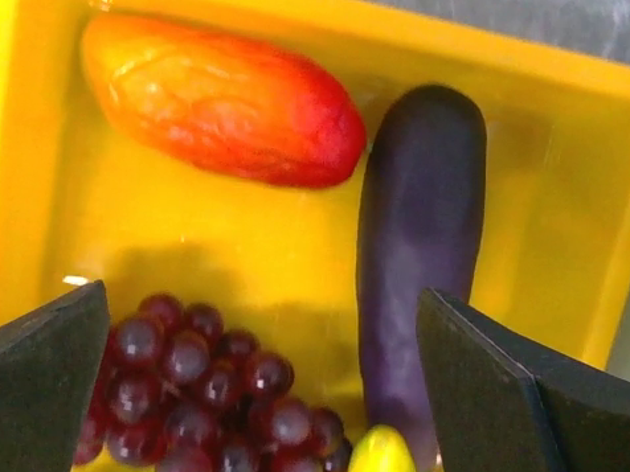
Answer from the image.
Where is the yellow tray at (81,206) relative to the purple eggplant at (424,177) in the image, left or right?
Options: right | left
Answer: left
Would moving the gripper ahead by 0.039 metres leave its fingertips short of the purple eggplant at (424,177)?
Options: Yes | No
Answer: Yes
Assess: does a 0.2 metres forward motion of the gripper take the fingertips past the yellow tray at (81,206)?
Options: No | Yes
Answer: Yes
